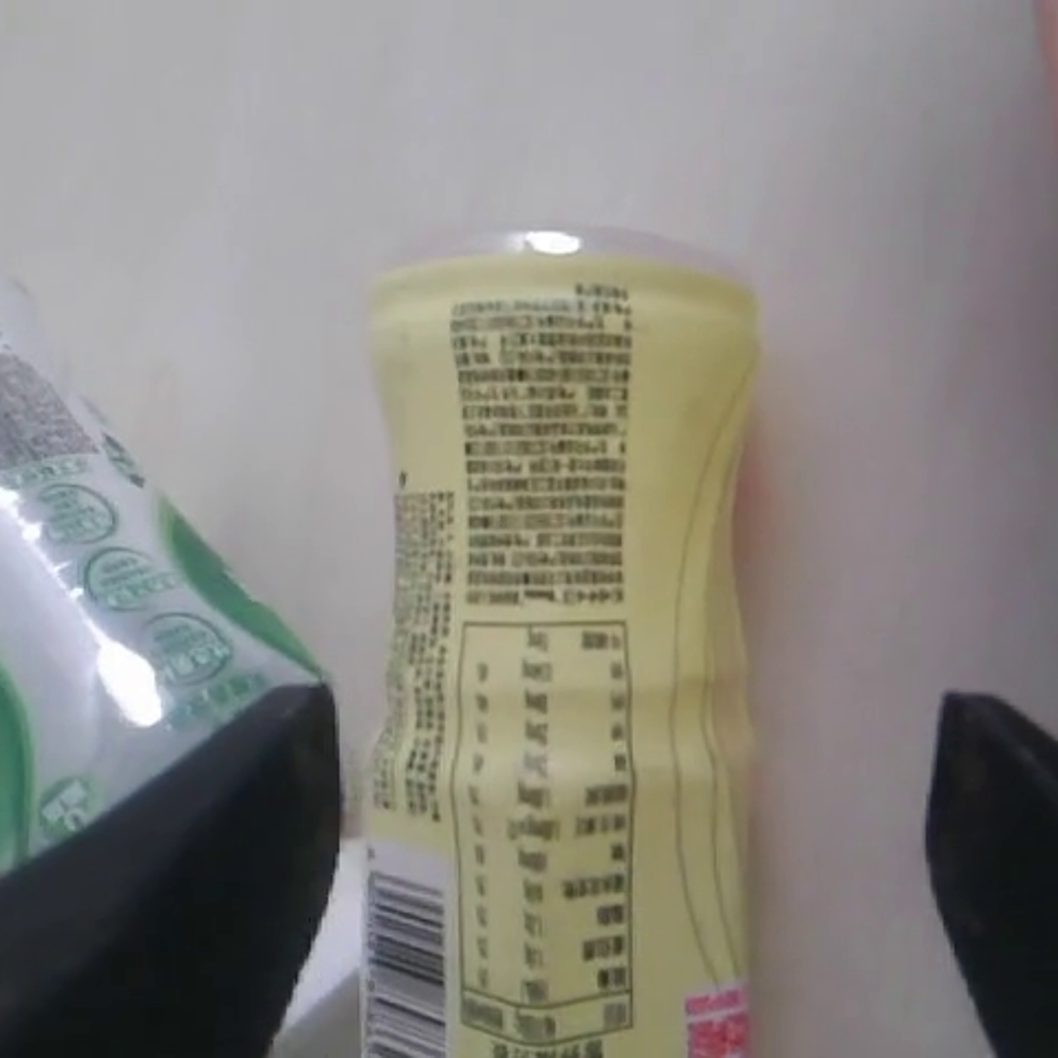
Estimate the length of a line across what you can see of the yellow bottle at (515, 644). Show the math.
Actual size ≈ 5.3 cm
Endpoints: (390, 643), (740, 646)
Size in pixels = √((740 − 390)² + (646 − 643)²) = 350 px
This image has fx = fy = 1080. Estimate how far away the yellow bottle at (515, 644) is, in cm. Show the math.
Depth = focal length × actual size ÷ size in pixels = 1080 × 5.3 ÷ 350 = 16.4 cm
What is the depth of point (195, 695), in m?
0.181
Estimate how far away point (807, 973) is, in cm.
19.6
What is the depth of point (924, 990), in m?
0.189
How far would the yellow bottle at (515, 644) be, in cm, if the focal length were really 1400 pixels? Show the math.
Depth = focal length × actual size ÷ size in pixels = 1400 × 5.3 ÷ 350 = 21.2 cm
